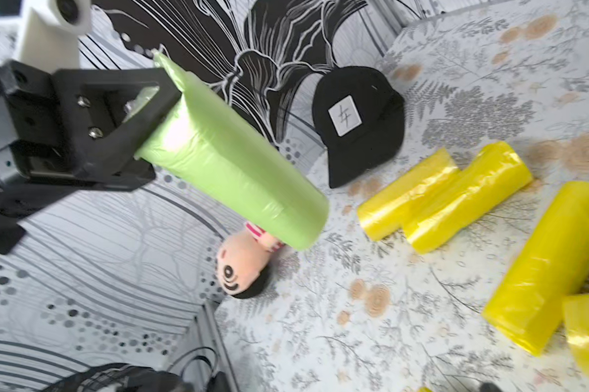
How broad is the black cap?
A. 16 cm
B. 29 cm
A
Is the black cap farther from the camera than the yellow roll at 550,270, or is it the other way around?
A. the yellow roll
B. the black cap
B
